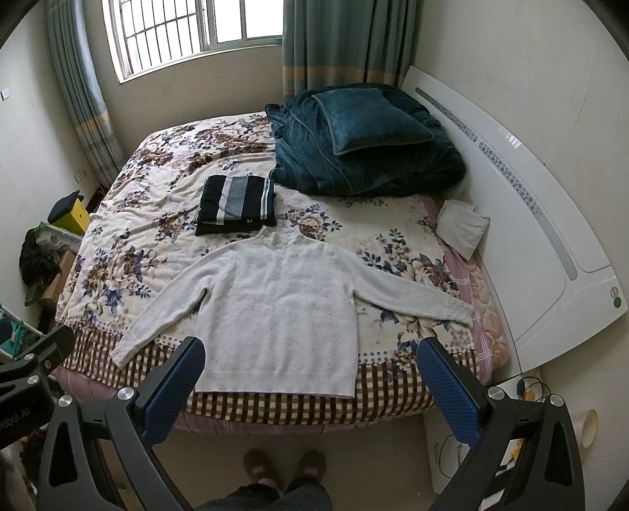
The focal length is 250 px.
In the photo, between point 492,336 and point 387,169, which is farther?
point 387,169

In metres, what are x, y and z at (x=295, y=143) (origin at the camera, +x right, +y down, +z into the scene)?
(-0.073, -0.434, 0.914)

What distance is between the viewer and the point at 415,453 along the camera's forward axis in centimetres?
69.7

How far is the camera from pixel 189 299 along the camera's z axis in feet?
1.933

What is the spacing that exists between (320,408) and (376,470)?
1.768 ft

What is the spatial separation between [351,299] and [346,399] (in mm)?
244

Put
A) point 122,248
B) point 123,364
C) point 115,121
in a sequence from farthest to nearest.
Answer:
1. point 115,121
2. point 122,248
3. point 123,364

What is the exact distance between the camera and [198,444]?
66.6 centimetres

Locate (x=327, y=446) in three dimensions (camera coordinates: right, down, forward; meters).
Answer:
(0.049, 0.672, 0.712)

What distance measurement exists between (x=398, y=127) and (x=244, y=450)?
1.216 m

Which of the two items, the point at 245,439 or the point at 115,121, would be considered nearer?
the point at 245,439

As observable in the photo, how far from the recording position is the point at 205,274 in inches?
25.42

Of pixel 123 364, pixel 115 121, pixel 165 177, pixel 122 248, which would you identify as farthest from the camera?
pixel 115 121

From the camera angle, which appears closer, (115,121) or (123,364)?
(123,364)

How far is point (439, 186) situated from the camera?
33.82 inches

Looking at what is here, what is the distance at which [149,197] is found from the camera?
854mm

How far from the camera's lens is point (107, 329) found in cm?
52.1

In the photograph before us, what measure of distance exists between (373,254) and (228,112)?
4.600 feet

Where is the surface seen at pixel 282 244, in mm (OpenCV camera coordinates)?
(-90, -30, 721)

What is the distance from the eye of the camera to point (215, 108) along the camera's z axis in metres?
1.390

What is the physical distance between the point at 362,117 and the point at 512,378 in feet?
3.225

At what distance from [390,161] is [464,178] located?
12.64 inches

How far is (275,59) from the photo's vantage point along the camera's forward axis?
118.5 centimetres
